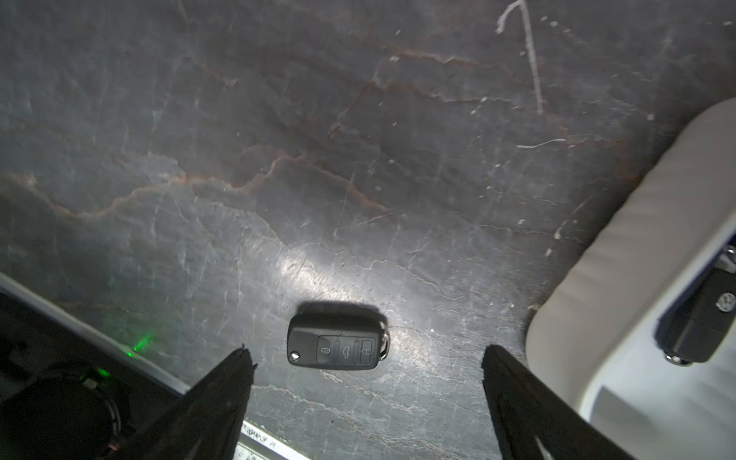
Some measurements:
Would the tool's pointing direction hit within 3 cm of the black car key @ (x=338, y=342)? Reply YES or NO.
NO
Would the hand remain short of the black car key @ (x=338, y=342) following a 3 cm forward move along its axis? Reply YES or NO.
YES
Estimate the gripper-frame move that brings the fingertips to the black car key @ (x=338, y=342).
1.9 cm left, 5.6 cm down, 5.5 cm forward
